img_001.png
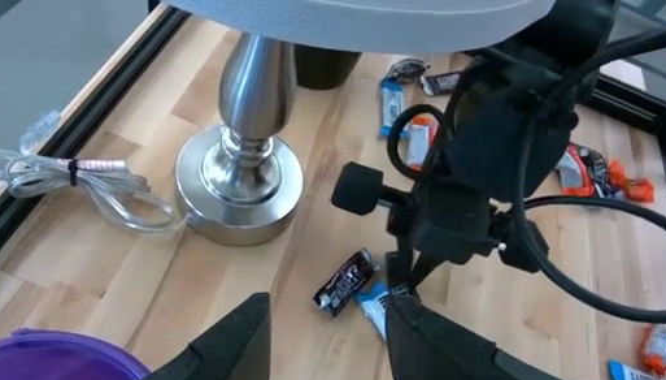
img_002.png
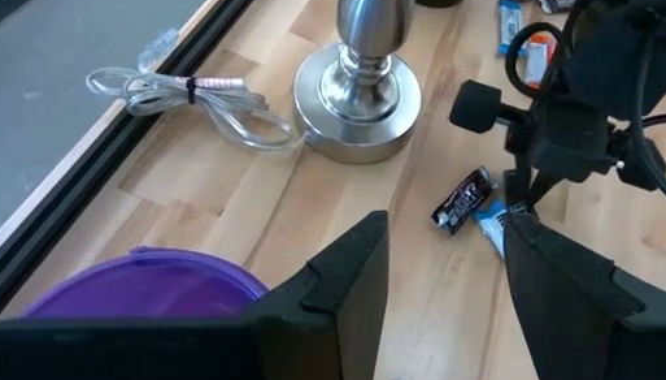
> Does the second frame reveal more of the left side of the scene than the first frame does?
yes
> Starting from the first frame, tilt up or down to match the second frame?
down
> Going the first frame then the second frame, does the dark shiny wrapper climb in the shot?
yes
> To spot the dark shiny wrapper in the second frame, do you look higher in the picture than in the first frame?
yes
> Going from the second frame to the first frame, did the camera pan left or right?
right
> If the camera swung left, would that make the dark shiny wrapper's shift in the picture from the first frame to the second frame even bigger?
yes
